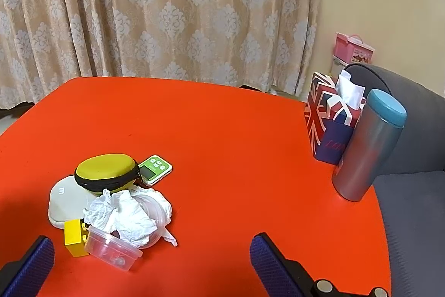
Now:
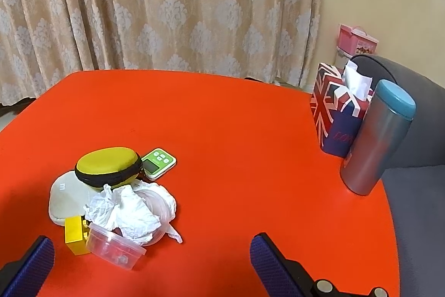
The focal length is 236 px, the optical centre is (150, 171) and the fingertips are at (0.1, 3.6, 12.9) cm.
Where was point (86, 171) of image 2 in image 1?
[85, 176]
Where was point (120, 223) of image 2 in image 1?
[118, 226]
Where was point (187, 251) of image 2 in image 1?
[182, 254]
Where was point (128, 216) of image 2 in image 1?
[126, 220]
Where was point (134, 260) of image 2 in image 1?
[131, 262]
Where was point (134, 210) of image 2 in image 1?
[132, 214]
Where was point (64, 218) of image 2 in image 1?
[64, 221]
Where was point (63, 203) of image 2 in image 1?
[63, 207]
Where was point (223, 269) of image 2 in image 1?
[218, 271]
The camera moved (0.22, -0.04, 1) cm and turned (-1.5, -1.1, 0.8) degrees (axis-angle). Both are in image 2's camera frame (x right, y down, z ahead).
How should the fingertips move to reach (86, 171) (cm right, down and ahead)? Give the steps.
In image 1: (85, 176)
Lens distortion: small
Without the rotation = (85, 176) rotated by (1.5, 1.1, -0.8) degrees = (90, 171)
Parallax in x = 90 - 86 = 4 px, too small to triangulate
Depth ≈ 25.6 cm
Right of the camera ≈ -7.2 cm
Down from the camera ≈ 0.0 cm
Offset = (right, down, depth) - fingertips = (-7.2, 0.0, 25.6) - (0.1, 3.6, 12.9) = (-7.3, -3.6, 12.7) cm
Would the fingertips close on that exact spot? no
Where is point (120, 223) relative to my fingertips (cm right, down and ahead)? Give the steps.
In image 1: (118, 226)
Lens distortion: small
Without the rotation = (118, 226) rotated by (1.5, 1.1, -0.8) degrees = (123, 220)
Parallax in x = 123 - 120 = 3 px, too small to triangulate
Depth ≈ 20.2 cm
Right of the camera ≈ -2.6 cm
Down from the camera ≈ 4.6 cm
Offset = (right, down, depth) - fingertips = (-2.6, 4.6, 20.2) - (0.1, 3.6, 12.9) = (-2.7, 1.0, 7.3) cm
Would the fingertips close on that exact spot? no
